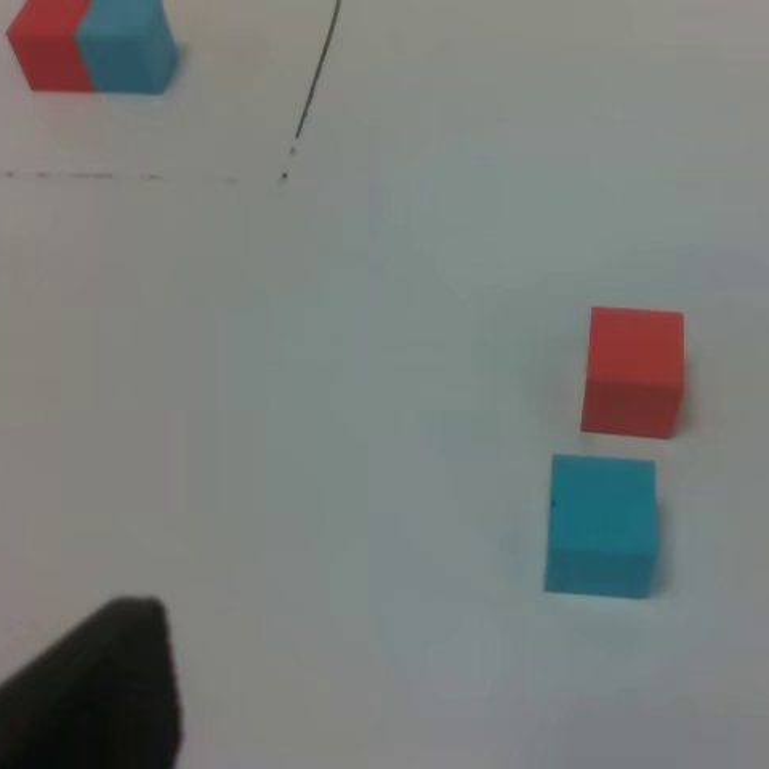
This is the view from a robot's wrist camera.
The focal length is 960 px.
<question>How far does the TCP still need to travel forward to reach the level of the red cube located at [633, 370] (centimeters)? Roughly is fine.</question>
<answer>~26 centimetres</answer>
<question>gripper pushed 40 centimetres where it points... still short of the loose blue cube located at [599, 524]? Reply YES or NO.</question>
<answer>NO</answer>
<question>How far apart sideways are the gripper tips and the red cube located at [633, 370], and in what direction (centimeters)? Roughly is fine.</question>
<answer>6 centimetres to the right</answer>
